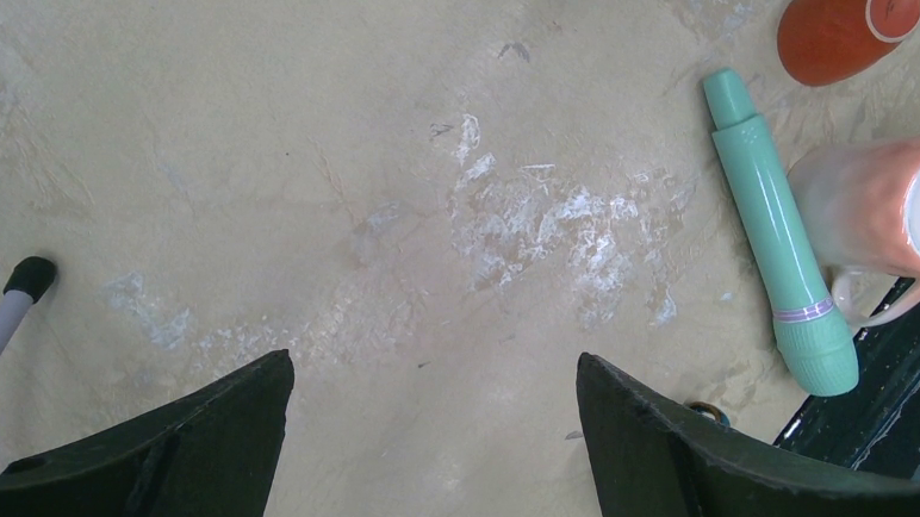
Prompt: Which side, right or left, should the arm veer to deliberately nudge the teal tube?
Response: Right.

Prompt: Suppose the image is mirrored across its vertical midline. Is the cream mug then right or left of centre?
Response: Left.

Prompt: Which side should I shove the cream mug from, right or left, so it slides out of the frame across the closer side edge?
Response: Left.

